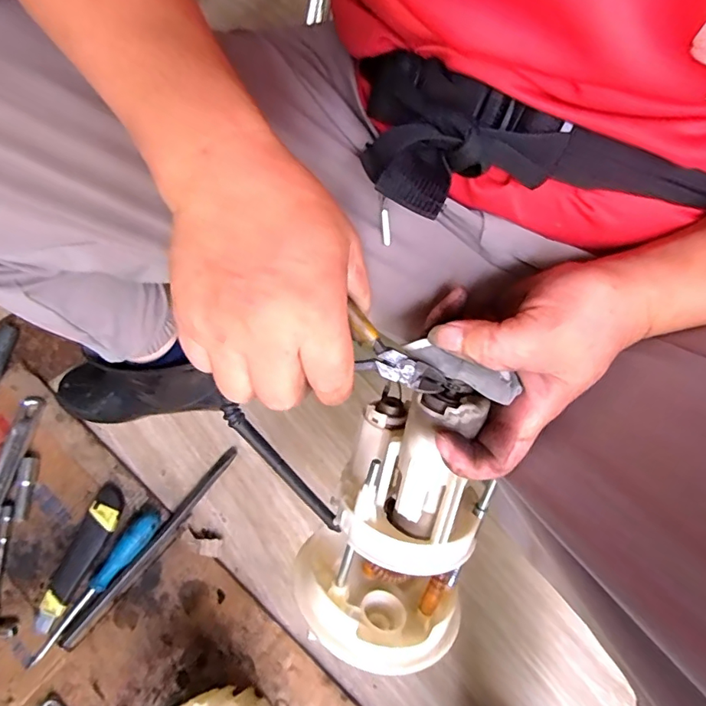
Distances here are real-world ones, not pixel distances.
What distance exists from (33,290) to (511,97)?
0.348 meters

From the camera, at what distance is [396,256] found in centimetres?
30.9

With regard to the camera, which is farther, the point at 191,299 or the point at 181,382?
the point at 181,382

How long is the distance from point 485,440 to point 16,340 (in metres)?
0.746

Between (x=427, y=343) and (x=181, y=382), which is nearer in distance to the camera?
(x=427, y=343)

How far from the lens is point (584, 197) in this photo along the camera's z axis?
0.260m

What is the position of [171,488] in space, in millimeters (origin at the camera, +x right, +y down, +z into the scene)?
(-233, 174, 635)

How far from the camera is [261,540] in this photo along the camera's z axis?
606 millimetres

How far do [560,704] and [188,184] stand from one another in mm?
617

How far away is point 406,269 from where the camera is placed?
1.022 feet

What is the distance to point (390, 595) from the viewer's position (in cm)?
34.8

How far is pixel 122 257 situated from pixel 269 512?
0.396 metres

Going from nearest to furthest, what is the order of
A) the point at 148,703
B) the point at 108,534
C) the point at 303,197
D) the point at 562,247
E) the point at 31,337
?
the point at 303,197 → the point at 562,247 → the point at 148,703 → the point at 108,534 → the point at 31,337

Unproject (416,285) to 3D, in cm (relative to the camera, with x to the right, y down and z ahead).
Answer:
(4.1, -4.3, 31.5)

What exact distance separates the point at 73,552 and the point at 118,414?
0.170 meters

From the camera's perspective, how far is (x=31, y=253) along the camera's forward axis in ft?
1.040

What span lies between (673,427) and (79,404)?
665 millimetres

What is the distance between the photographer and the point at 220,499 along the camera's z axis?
62.3 centimetres

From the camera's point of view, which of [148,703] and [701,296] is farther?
[148,703]

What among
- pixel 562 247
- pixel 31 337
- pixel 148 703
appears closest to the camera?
pixel 562 247

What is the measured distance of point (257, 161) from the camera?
0.711ft

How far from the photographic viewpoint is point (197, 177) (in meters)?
0.217

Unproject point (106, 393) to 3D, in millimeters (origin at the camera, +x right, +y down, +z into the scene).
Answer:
(-315, 51, 631)
